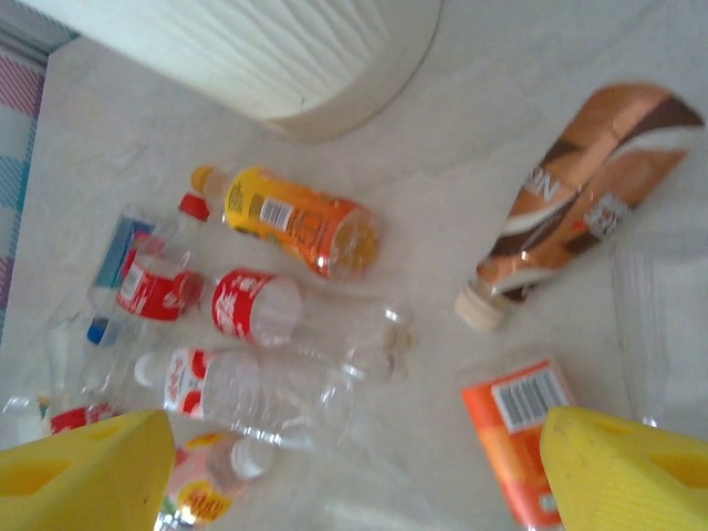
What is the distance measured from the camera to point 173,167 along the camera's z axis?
0.52 m

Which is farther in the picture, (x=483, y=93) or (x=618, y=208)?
(x=483, y=93)

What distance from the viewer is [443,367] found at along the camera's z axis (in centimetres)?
31.4

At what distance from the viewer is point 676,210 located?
255mm

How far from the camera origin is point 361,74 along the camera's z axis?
0.33m

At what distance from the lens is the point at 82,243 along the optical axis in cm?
59.9

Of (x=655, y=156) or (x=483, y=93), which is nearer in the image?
(x=655, y=156)

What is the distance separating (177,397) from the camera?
1.186ft

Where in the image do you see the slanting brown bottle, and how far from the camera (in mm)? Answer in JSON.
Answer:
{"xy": [575, 184], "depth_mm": 234}

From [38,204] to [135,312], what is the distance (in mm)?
420

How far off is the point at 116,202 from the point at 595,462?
0.62 meters

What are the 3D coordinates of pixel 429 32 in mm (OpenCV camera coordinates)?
(66, -191, 351)

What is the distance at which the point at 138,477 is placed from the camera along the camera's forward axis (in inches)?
3.15

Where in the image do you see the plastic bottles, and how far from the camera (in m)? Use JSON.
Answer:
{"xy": [290, 235], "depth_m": 0.330}

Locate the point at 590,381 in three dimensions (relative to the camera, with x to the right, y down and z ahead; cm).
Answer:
(14.7, 6.9, 26.2)

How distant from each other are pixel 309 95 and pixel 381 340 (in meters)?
0.19

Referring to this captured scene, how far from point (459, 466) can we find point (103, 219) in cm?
53.4

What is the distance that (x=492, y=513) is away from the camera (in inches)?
11.07

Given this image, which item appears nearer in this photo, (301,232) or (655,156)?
(655,156)
